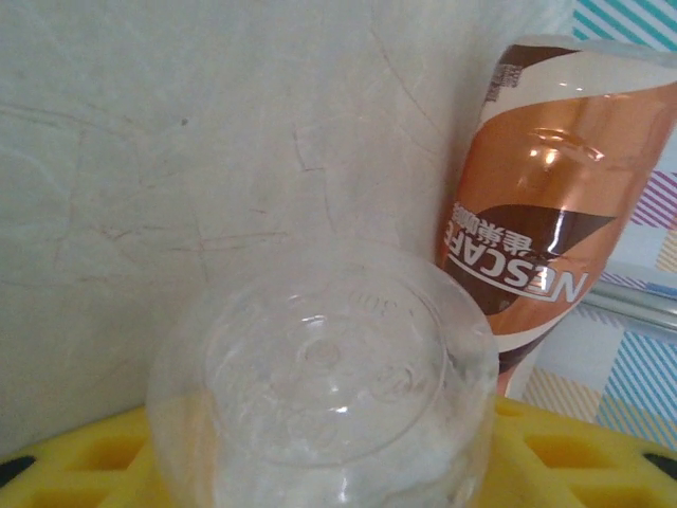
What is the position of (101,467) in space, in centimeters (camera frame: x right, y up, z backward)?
(-3.9, -3.5, -6.9)

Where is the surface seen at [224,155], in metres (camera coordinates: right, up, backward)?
(-0.021, 0.020, -0.081)

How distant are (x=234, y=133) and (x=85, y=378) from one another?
0.052 meters

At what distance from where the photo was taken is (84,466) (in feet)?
0.212

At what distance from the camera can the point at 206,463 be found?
6.8 centimetres

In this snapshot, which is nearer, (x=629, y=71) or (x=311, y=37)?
(x=311, y=37)

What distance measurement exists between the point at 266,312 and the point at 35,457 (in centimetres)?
4.3

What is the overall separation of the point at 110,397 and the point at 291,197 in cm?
5.5

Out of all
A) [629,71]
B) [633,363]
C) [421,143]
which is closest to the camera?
[629,71]

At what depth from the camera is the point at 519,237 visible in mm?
134

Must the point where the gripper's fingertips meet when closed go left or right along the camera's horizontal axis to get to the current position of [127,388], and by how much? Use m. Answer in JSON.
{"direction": "left", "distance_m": 0.039}

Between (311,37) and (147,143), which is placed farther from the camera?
(311,37)

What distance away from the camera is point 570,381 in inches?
20.97

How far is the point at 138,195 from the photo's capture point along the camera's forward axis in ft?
0.228

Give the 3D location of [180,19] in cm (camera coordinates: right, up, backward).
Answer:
(-2.5, 3.8, -6.7)

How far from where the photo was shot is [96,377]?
72mm

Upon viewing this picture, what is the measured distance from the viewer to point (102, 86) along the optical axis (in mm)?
61

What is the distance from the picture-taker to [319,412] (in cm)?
7.2

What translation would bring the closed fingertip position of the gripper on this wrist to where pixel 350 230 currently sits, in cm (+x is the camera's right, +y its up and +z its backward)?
(0.4, 4.2, -2.7)

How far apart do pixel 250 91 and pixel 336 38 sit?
2.9 cm

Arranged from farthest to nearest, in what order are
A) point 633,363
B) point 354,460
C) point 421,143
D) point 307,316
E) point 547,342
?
point 547,342 → point 633,363 → point 421,143 → point 307,316 → point 354,460

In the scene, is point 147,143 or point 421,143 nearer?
point 147,143

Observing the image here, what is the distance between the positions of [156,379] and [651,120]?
14.2 cm

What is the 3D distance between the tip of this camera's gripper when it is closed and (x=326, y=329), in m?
0.022

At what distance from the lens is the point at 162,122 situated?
0.069 m

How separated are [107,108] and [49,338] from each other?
0.121 ft

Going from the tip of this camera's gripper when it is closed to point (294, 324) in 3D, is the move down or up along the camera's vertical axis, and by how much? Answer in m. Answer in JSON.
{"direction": "up", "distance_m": 0.021}
